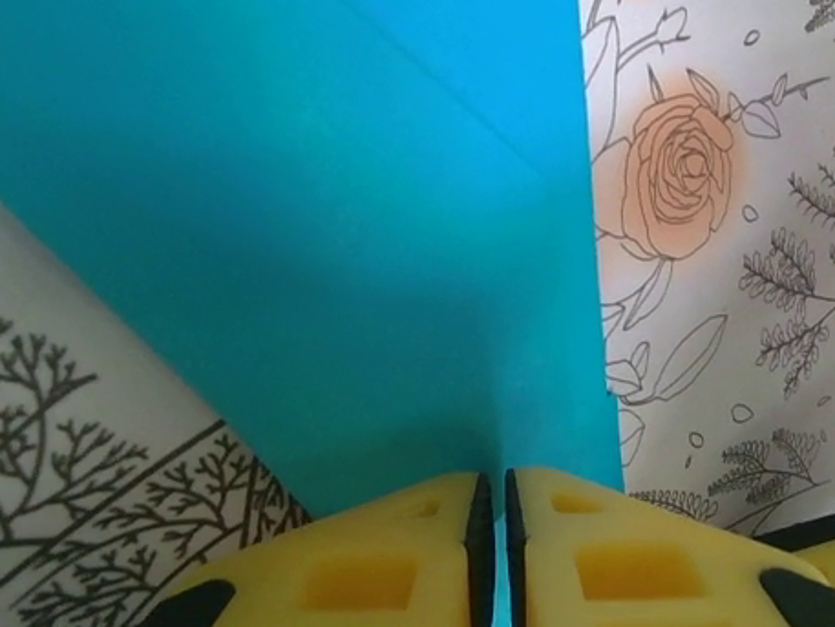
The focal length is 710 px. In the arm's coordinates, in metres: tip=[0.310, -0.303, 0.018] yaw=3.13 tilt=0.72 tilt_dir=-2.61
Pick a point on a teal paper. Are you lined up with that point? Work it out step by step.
Teal paper: at (249, 44)
Spot straight below the gripper: (482, 490)
Offset right in the image ~ -0.030 m
Offset up in the image ~ 0.057 m
Image right, in the arm's axes = (cos(yaw), sin(yaw)) = (cos(3.13), sin(3.13)) = (-1.000, 0.012)
Image up, in the arm's axes = (-sin(yaw), cos(yaw)) = (-0.012, -1.000)
Move = offset right * image right + offset up * image up = -0.030 * (-1.000, 0.012) + 0.057 * (-0.012, -1.000) = (0.029, -0.057) m
Goal = tip + move = (0.310, -0.303) + (0.029, -0.057) = (0.339, -0.360) m
Distance to move = sqrt(0.029**2 + (-0.057)**2) = 0.064 m
Lined up (within 0.02 m)? 0.064 >= 0.02, so no
